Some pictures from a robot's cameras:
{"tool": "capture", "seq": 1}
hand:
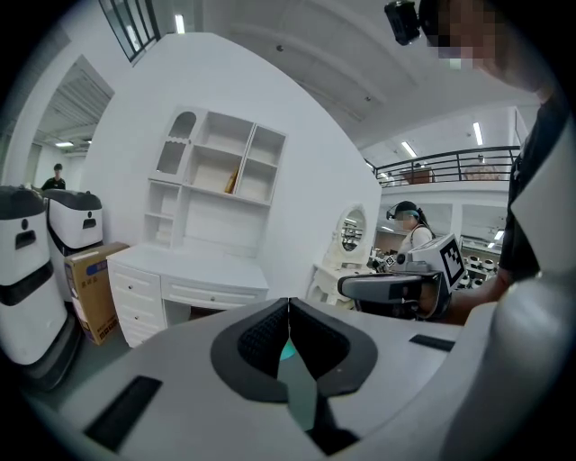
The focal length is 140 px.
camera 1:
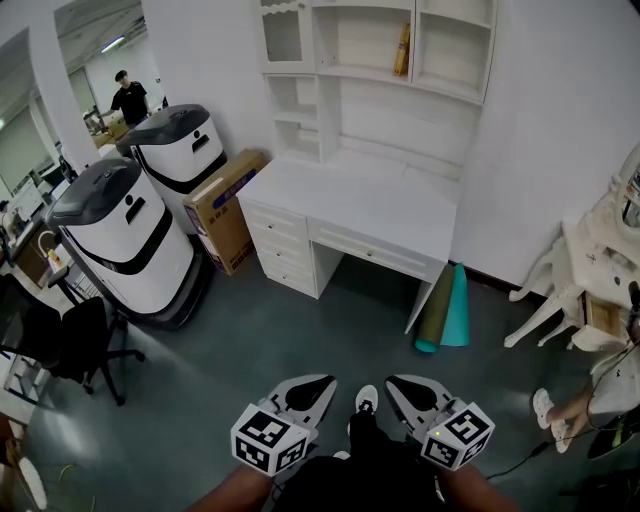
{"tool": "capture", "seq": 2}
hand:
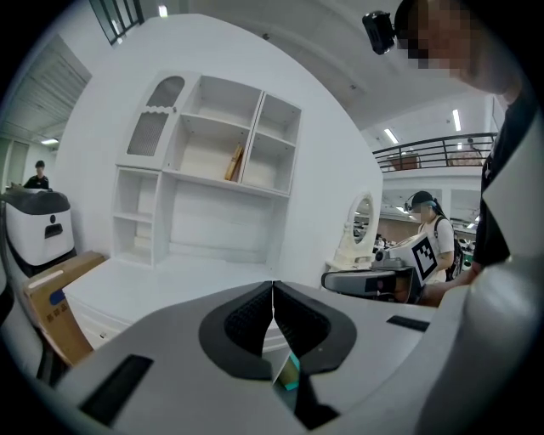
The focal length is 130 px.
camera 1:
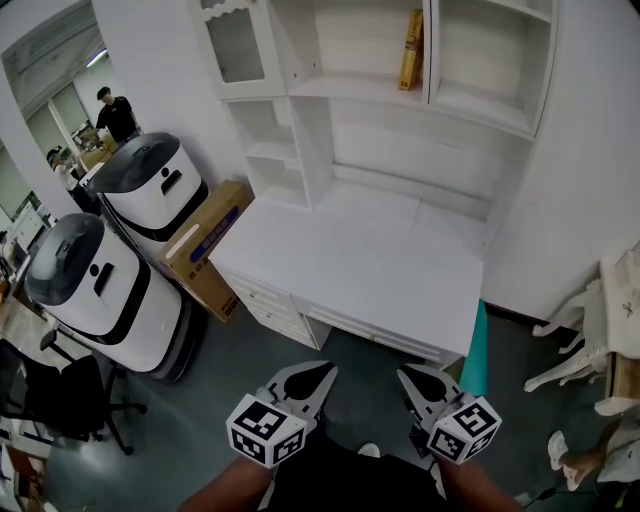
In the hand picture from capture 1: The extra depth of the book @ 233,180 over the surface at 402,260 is 85.9cm.
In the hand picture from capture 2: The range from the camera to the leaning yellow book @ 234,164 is 69.5cm.
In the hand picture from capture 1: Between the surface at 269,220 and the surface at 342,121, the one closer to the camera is the surface at 269,220.
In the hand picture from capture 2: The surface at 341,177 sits 122.1cm from the camera.
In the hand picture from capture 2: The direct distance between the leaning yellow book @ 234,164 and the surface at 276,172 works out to 36.9cm.
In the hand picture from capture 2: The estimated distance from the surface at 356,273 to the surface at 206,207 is 88.7cm.
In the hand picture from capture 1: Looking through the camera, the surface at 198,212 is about 111.0cm away.
